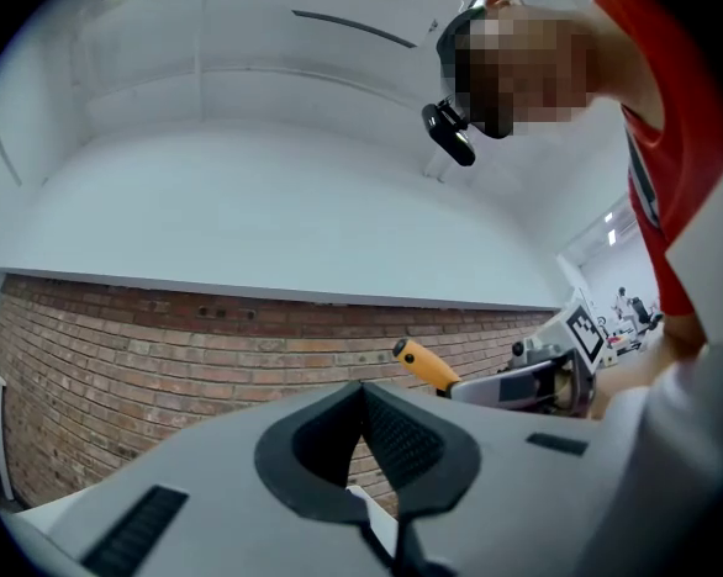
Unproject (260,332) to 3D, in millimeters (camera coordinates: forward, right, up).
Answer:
(653, -386, -169)

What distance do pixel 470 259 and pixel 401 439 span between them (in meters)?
1.362

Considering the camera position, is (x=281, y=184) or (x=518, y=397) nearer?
(x=518, y=397)

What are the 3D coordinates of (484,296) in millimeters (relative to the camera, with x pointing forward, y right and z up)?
(1037, 761, -49)

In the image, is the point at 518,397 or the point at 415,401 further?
the point at 518,397

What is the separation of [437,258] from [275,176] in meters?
1.040

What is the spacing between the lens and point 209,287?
56.1 cm

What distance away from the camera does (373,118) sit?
143.8 cm

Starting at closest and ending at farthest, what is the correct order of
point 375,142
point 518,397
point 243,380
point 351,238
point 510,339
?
point 518,397
point 243,380
point 351,238
point 510,339
point 375,142

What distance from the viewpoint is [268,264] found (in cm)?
65.1

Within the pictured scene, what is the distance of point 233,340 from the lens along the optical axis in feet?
1.967

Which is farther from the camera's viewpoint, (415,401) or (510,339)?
(510,339)

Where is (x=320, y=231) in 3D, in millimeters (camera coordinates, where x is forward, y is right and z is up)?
(823, -189, 264)

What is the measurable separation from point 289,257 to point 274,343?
0.340 meters

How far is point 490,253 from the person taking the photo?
136.5 centimetres

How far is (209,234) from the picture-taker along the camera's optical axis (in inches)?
24.06

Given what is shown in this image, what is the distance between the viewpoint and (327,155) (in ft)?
3.984

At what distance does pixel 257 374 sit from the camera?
0.578 metres

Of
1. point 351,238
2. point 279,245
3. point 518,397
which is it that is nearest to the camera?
point 518,397

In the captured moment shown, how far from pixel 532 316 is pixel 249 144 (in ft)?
9.297

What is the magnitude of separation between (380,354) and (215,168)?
1.344 metres

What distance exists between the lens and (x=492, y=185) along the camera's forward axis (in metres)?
2.112

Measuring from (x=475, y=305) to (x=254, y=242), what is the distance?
3.910ft
